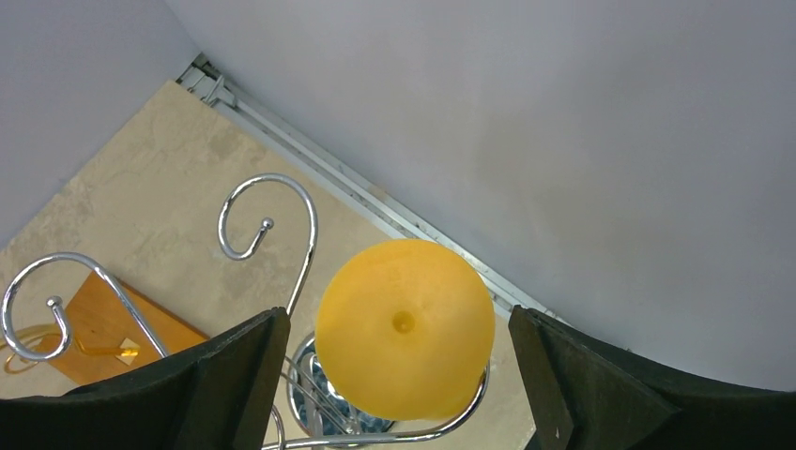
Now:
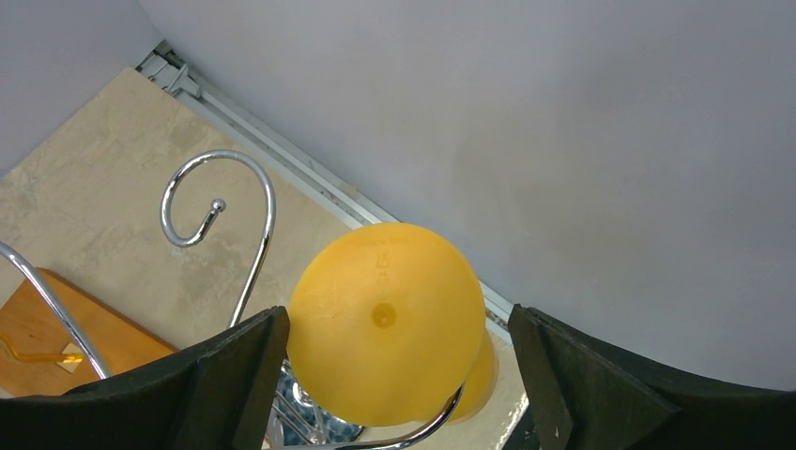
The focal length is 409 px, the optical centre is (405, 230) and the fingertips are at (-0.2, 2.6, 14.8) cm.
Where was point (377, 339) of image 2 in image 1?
[397, 344]
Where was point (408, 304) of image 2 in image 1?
[426, 312]
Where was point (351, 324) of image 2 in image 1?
[373, 329]
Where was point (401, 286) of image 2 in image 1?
[419, 295]
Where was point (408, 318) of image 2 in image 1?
[426, 325]
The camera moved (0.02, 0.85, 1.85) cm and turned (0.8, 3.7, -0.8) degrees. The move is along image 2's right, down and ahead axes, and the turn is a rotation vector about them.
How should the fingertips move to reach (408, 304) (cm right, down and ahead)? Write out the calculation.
In image 1: (426, 312)
Lens distortion: too large to triangulate
Depth: about 13.1 cm
Right of the camera = (x - centre x) * depth / focal length = (408 - 405) * 13.1 / 409 = 0.1 cm
Down from the camera = (y - centre y) * depth / focal length = (304 - 230) * 13.1 / 409 = 2.4 cm
From the fingertips = (right, down, depth) - fingertips = (0.1, 2.4, 13.1) - (-0.2, 2.6, 14.8) = (0.3, -0.2, -1.7) cm
Would closing now pinch that exact spot? maybe
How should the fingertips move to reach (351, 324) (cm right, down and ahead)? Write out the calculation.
In image 1: (373, 329)
Lens distortion: small
Without the rotation = (373, 329) rotated by (-0.8, -3.7, 0.8) degrees = (345, 335)
Parallax in y = 335 - 324 = 11 px
Pixels from centre = 335 - 230 = 105 px
Depth = (focal length * move down - pixels from centre * move ahead) / parallax = (409 * 0.85 - 105 * 1.85) / 11 = (347.65 - 194.25) / 11 = 153.4 / 11 = 13.9 cm
Right of the camera = (x - centre x) * depth / focal length = (351 - 405) * 13.9 / 409 = -1.8 cm
Down from the camera = (y - centre y) * depth / focal length = (324 - 230) * 13.9 / 409 = 3.2 cm
From the fingertips = (right, down, depth) - fingertips = (-1.8, 3.2, 13.9) - (-0.2, 2.6, 14.8) = (-1.6, 0.6, -0.9) cm
Would closing now pinch that exact spot? yes
